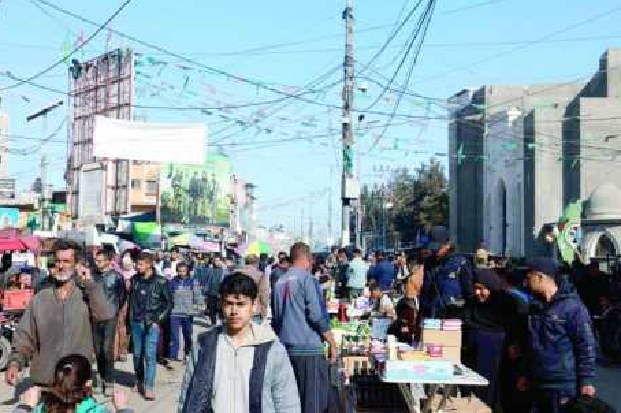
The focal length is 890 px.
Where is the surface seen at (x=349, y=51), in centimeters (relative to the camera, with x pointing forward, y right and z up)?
(2405, 104, 417)

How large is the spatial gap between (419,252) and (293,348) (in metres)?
1.94

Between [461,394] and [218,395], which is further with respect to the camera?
[461,394]

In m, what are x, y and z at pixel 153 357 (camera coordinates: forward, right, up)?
(11.54, -2.03, -1.96)

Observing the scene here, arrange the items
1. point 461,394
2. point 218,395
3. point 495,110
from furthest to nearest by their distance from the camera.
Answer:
point 495,110 → point 461,394 → point 218,395

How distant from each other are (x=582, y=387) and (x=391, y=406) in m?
1.79

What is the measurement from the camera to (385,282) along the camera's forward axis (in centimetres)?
2153

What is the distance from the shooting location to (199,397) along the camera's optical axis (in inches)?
175

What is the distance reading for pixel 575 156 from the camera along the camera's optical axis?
50.7 m

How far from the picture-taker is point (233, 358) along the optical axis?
452 cm

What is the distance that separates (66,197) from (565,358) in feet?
238

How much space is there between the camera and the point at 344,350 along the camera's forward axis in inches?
363

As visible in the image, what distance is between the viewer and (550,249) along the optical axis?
4746cm

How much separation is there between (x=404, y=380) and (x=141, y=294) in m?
6.07

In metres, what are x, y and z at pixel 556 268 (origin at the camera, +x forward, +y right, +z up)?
(6.21, 1.68, -0.43)

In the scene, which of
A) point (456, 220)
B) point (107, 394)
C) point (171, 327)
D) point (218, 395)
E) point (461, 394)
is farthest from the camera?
point (456, 220)

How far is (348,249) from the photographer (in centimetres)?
2263

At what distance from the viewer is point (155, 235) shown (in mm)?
39957

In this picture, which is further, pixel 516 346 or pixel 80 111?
pixel 80 111

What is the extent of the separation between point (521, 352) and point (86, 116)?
66.2 metres

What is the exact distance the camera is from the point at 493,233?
66.9 metres

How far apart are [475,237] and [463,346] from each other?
65285mm

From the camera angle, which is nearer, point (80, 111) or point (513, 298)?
point (513, 298)
